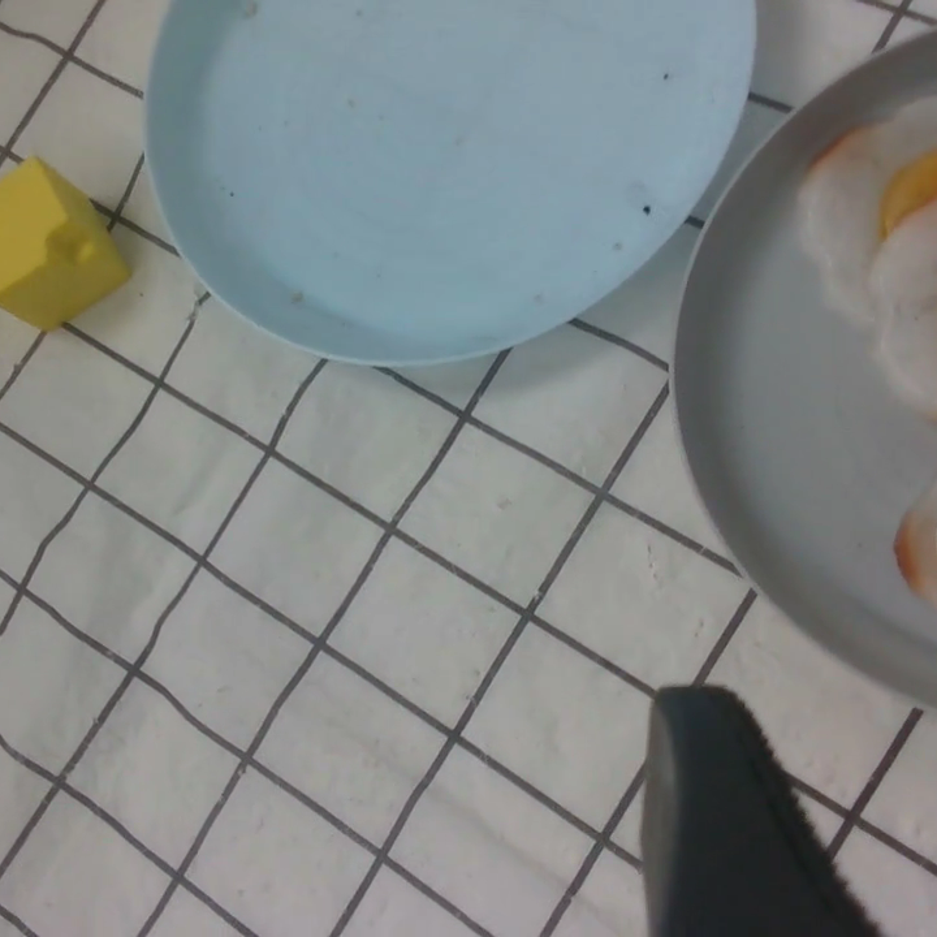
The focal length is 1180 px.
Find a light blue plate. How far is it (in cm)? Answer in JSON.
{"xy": [436, 160], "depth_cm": 37.0}
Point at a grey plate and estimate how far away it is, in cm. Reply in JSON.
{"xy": [817, 457], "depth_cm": 31.6}
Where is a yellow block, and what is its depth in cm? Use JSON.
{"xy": [48, 264], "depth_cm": 37.0}
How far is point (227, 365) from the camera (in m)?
0.379
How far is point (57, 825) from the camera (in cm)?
36.5
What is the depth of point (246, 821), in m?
0.347
